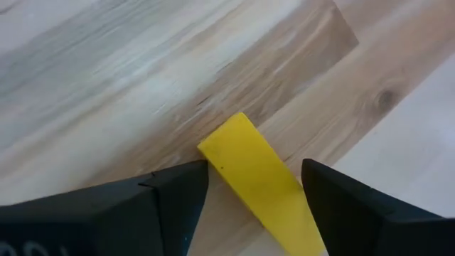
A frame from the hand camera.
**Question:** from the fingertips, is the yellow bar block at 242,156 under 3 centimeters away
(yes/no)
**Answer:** Yes.

